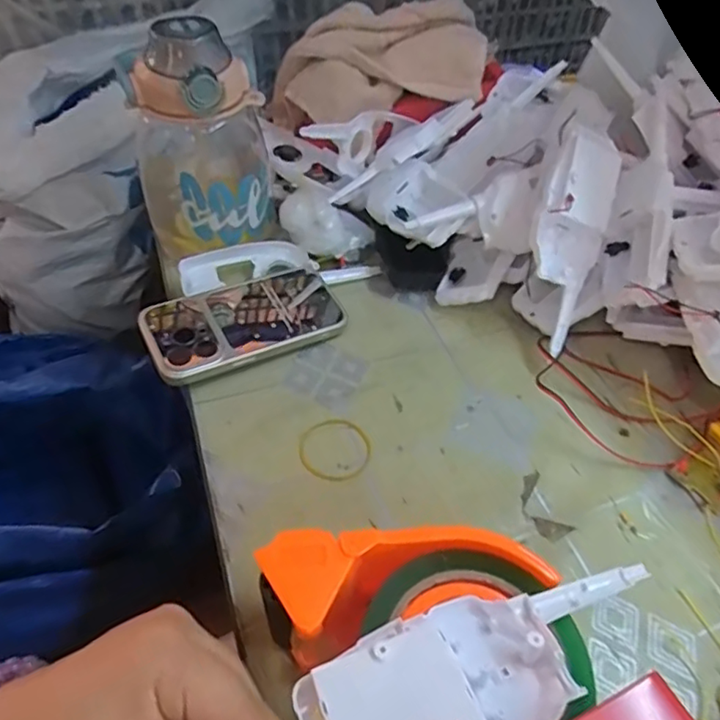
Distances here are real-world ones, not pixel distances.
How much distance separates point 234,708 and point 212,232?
377mm

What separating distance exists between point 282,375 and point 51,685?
26.0 centimetres

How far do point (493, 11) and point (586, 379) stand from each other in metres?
1.025

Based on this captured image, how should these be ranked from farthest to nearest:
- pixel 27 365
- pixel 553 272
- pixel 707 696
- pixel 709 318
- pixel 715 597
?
pixel 27 365 > pixel 553 272 > pixel 709 318 > pixel 715 597 > pixel 707 696

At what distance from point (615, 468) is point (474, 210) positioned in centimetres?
22.0

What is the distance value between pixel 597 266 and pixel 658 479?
16.3cm

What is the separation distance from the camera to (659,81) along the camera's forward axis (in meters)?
0.464

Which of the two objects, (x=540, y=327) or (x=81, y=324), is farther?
(x=81, y=324)

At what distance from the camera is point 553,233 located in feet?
1.433

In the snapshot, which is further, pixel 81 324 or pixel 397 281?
pixel 81 324

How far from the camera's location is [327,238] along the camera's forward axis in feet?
1.631

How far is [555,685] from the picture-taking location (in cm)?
24.2

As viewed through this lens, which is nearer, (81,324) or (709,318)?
(709,318)

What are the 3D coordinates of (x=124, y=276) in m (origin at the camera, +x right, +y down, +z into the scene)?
(-0.279, -0.099, 0.694)

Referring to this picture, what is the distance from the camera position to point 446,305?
0.487 m

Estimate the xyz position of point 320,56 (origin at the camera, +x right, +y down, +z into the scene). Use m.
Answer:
(-0.035, -0.267, 0.514)

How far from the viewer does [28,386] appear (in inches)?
23.67

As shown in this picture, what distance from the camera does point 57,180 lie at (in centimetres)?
62.5

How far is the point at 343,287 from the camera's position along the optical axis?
1.685 feet

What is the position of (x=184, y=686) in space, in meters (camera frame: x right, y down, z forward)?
(-0.059, 0.110, 0.197)

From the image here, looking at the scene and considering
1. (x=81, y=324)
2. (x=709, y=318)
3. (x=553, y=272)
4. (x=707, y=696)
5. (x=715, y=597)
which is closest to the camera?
(x=707, y=696)

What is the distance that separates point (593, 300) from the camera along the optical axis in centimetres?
45.7

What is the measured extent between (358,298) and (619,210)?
215 millimetres
